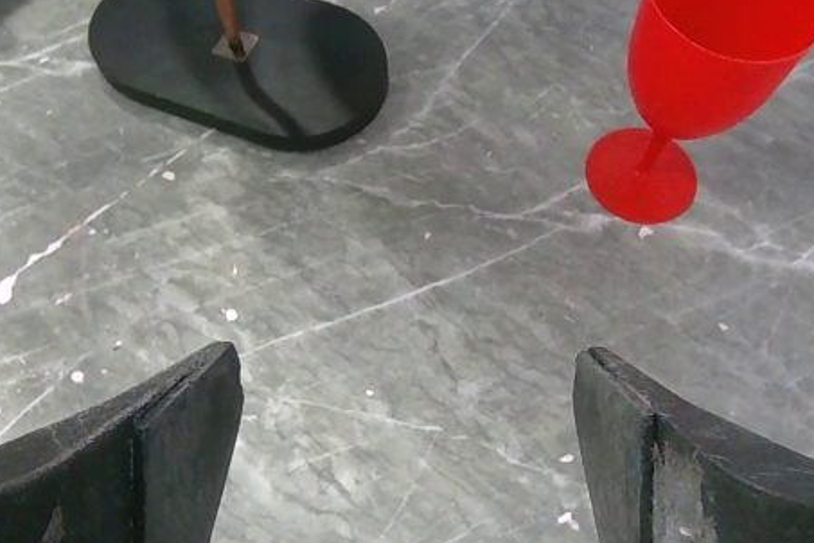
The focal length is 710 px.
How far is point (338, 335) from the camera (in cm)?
42.5
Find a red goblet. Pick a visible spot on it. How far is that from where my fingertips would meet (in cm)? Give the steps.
Where the fingertips would meet: pixel (419, 353), depth ≈ 14.9 cm
Red goblet: pixel (734, 4), depth ≈ 36.3 cm
Forward = object depth − fingertip depth = 36.3 − 14.9 = 21.4 cm
Right of the fingertips ≈ 15.8 cm
Down from the fingertips ≈ -15.6 cm
Total distance = √(forward² + right² + down²) = √(21.4² + 15.8² + (-15.6)²) = 30.8 cm
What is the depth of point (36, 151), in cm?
47.6
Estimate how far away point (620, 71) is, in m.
0.51
